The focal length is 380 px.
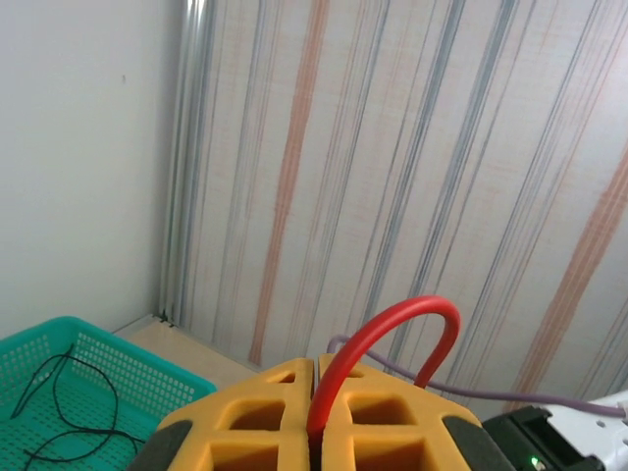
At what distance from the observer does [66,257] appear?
0.727 m

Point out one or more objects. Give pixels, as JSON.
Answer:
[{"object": "red cable", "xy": [392, 319]}]

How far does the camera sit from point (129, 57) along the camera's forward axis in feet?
2.328

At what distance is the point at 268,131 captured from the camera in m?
0.757

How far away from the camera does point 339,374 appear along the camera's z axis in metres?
0.067

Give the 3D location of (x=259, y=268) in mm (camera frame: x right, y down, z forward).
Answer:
(-111, 77, 839)

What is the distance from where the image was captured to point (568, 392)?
0.642 metres

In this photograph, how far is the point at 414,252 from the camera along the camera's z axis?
695mm

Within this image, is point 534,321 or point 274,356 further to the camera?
point 274,356

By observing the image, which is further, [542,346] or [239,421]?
[542,346]

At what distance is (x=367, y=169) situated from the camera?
696mm

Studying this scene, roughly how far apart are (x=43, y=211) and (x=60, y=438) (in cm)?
36.9

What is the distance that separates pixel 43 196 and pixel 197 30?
16.69 inches

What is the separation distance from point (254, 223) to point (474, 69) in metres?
0.497

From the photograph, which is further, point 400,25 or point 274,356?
point 274,356

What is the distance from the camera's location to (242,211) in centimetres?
82.4

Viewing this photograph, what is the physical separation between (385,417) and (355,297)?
70.1cm

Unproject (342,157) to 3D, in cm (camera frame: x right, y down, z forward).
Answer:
(6.1, -14.0, 70.9)
